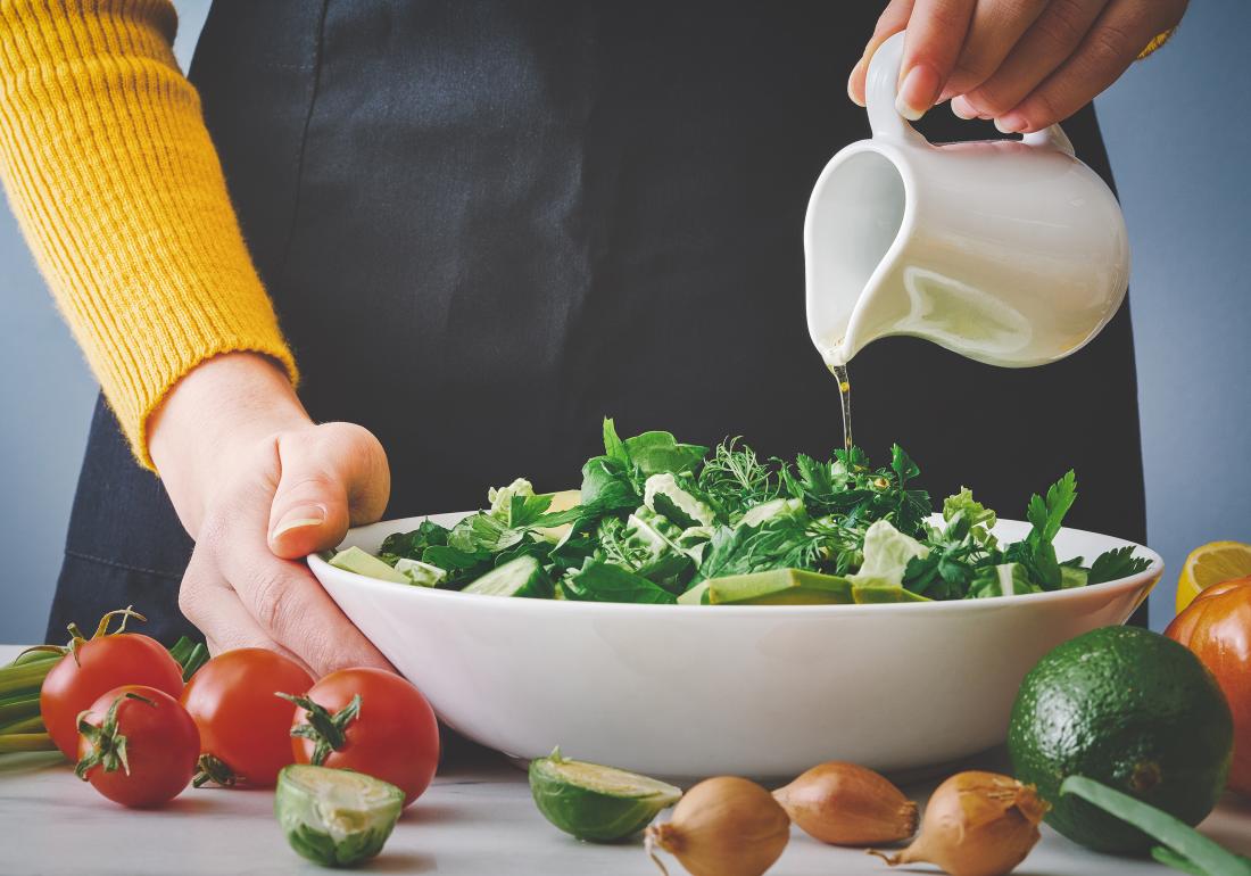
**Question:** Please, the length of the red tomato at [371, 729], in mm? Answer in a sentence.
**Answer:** In real life, the red tomato at [371, 729] is about 45mm long.

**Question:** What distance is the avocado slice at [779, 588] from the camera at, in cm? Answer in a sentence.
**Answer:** Measured from the camera, the avocado slice at [779, 588] is 57.0cm away.

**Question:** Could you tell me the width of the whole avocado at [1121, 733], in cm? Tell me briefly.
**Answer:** The breadth of the whole avocado at [1121, 733] is about 6.2cm.

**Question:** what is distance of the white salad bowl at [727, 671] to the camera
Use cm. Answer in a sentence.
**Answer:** The distance from the camera to the white salad bowl at [727, 671] is 56.1cm.

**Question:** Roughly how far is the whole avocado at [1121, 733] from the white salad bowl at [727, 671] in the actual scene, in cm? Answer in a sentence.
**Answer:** A string stretched from the whole avocado at [1121, 733] to the white salad bowl at [727, 671] would measure 11.5cm.

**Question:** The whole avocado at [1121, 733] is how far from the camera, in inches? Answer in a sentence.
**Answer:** The z-distance from the camera to the whole avocado at [1121, 733] is 20.4in.

